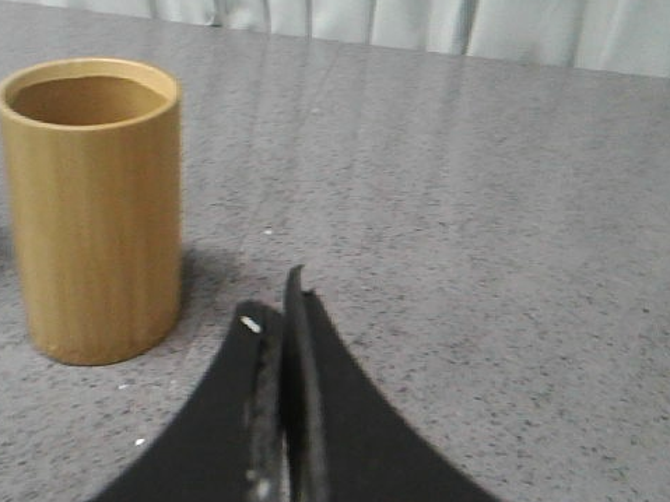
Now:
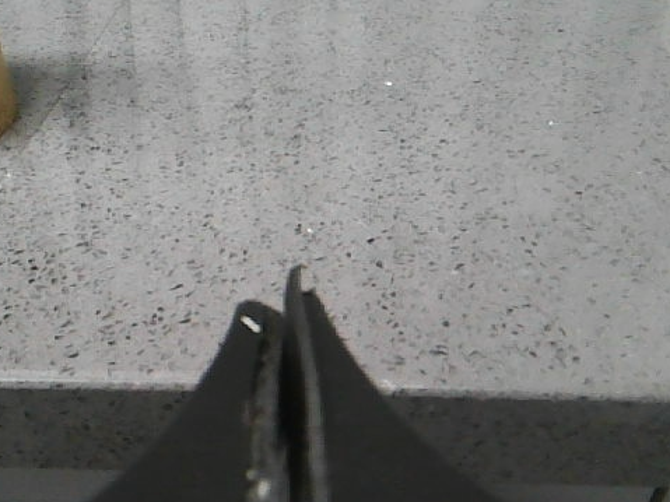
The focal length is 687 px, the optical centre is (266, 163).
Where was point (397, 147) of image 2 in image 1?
[490, 424]
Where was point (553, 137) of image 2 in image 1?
[625, 443]
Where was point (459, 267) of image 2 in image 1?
out of view
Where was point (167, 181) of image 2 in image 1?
hidden
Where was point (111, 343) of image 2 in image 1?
out of view
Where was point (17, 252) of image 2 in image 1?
hidden
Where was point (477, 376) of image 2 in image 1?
out of view
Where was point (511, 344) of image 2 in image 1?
out of view
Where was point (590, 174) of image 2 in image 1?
[652, 493]
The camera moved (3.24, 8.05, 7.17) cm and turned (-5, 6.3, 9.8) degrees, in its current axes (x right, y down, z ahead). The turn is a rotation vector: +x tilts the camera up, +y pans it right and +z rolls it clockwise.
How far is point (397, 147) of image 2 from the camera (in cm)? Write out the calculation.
Match in image 1: (490, 424)
Lens distortion: small
Corrected for the turn = (490, 424) rotated by (5, -6.3, -9.8) degrees = (438, 318)
Shift in y = 318 - 147 = 171 px
Pixels from centre = 318 - 163 = 155 px
Depth = (focal length * move down - pixels from centre * move ahead) / shift = (687 * 8.05 - 155 * 7.17) / 171 = (5530.35 - 1111.35) / 171 = 4419 / 171 = 25.8 cm
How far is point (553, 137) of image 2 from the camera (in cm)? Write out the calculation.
Match in image 1: (625, 443)
Lens distortion: small
Corrected for the turn = (625, 443) rotated by (5, -6.3, -9.8) degrees = (560, 310)
Shift in y = 310 - 137 = 173 px
Pixels from centre = 310 - 163 = 147 px
Depth = (focal length * move down - pixels from centre * move ahead) / shift = (687 * 8.05 - 147 * 7.17) / 173 = (5530.35 - 1053.99) / 173 = 4476.36 / 173 = 25.9 cm
